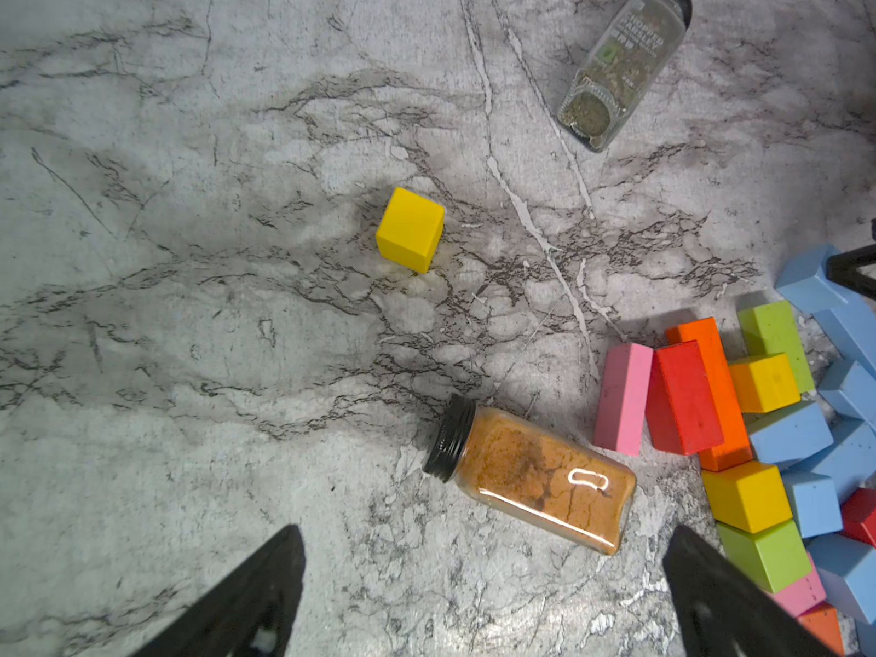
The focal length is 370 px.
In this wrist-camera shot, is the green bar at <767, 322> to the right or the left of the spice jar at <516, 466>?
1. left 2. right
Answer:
2
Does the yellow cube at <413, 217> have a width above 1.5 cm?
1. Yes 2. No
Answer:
1
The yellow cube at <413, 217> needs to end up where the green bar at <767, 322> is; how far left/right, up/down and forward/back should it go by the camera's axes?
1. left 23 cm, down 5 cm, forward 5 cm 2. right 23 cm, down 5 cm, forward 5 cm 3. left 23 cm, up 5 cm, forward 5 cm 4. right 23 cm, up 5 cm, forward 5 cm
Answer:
2
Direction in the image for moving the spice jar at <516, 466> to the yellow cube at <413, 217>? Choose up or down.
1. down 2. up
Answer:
2
